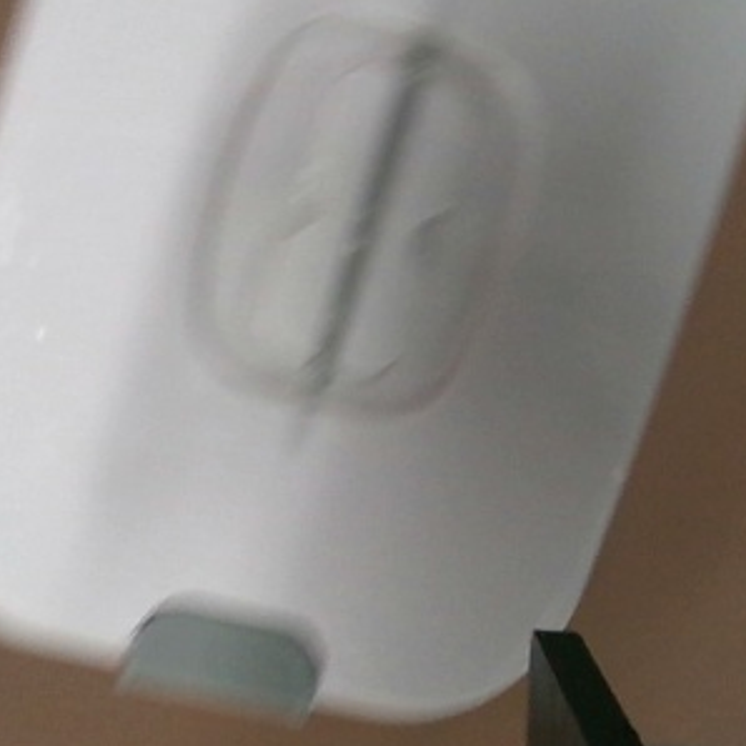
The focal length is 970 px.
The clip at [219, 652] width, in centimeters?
2.7 cm
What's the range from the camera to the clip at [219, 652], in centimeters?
31.8 cm
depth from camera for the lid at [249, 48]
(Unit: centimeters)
30.7 cm
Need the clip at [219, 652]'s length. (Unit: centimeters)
6.4 cm
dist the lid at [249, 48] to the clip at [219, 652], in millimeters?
196 mm
